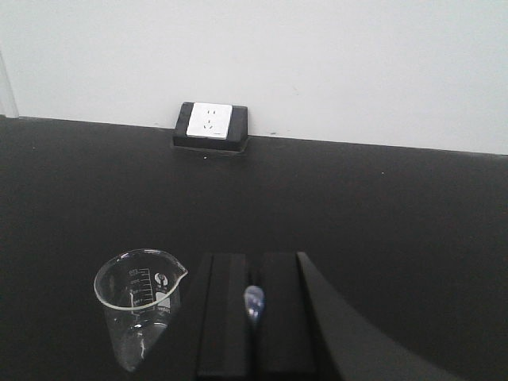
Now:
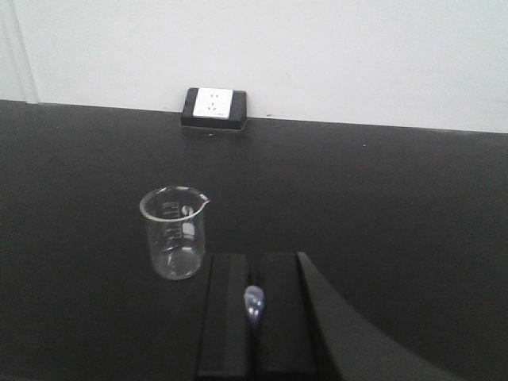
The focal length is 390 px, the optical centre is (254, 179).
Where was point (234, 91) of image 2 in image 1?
[234, 107]
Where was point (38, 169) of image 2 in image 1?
[1, 204]
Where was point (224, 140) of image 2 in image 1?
[220, 165]
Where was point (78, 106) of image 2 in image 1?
[60, 121]
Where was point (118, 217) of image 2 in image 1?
[83, 274]
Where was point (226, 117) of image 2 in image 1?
[224, 137]
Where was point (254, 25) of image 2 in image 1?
[256, 33]
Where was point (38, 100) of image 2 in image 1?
[18, 113]
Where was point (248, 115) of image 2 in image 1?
[249, 133]
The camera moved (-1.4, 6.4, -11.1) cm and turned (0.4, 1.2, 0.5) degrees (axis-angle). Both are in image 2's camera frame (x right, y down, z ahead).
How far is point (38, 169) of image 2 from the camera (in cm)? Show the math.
Same point in image 1: (1, 204)
Lens distortion: small
Without the rotation = (1, 204) rotated by (-0.4, -1.2, -0.5) degrees = (-11, 209)
Parallax in x = -11 - 38 = -49 px
Pixels from centre = -11 - 254 = -265 px
Depth = (focal length * move right - pixels from centre * move ahead) / parallax = (390 * (-1.4) - (-265) * (-11.1)) / (-49) = (-546 - 2941.5) / (-49) = -3487.5 / (-49) = 71.2 cm
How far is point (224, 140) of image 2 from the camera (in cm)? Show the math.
Same point in image 1: (220, 165)
Lens distortion: small
Without the rotation = (220, 165) rotated by (-0.4, -1.2, -0.5) degrees = (212, 168)
Parallax in y = 168 - 140 = 28 px
Pixels from centre = 168 - 179 = -11 px
Depth = (focal length * move down - pixels from centre * move ahead) / parallax = (390 * 6.4 - (-11) * (-11.1)) / 28 = (2496 - 122.1) / 28 = 2373.9 / 28 = 84.8 cm
